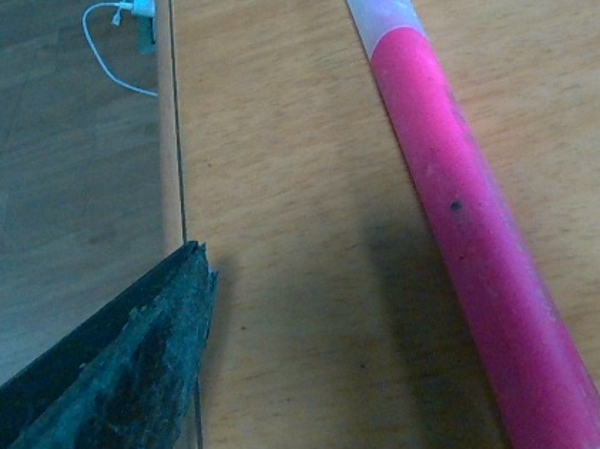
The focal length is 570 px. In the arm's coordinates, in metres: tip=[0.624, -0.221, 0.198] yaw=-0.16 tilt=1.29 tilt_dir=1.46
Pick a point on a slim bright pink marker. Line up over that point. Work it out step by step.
Slim bright pink marker: pixel (475, 231)
Going straight down, the gripper lands at: (440, 265)
Error right in the image ≈ 0.006 m
Error up in the image ≈ 0.004 m
Image right, in the arm's axes = (cos(yaw), sin(yaw)) = (cos(-0.16), sin(-0.16)) = (0.987, -0.159)
Image up, in the arm's axes = (-sin(yaw), cos(yaw)) = (0.159, 0.987)
Move = error right × image right + error up × image up = 0.006 × (0.987, -0.159) + 0.004 × (0.159, 0.987) = (0.007, 0.003) m
Target = tip + move = (0.624, -0.221) + (0.007, 0.003) = (0.631, -0.218) m
Distance to move = √(0.007² + 0.003²) = 0.008 m
Already lined up (within 0.02 m)? 0.008 < 0.02, so yes
